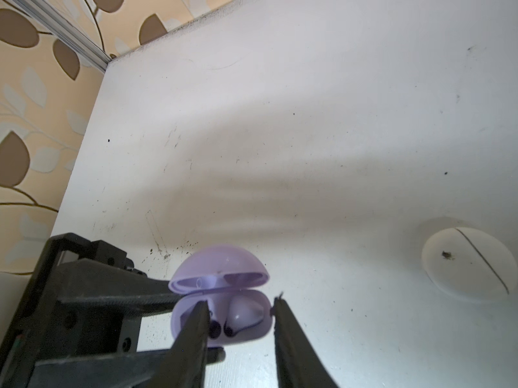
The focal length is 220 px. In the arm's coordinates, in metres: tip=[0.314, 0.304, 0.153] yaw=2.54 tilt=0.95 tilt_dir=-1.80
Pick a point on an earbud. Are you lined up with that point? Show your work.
Earbud: pixel (246, 315)
Going straight down, the gripper lands at: (243, 311)
Offset right in the picture ≈ 0.002 m
Offset up in the picture ≈ -0.002 m
Picture right, in the arm's axes = (cos(yaw), sin(yaw)) = (cos(2.54), sin(2.54)) = (-0.824, 0.566)
Picture up, in the arm's axes = (-sin(yaw), cos(yaw)) = (-0.566, -0.824)
Move = offset right · picture right + offset up · picture up = 0.002 · (-0.824, 0.566) + (-0.002) · (-0.566, -0.824) = (-0.001, 0.003) m
Goal = tip + move = (0.314, 0.304) + (-0.001, 0.003) = (0.313, 0.307) m
Distance to move = √((-0.001)² + 0.003²) = 0.003 m
Lined up (within 0.02 m)? 0.003 < 0.02, so yes
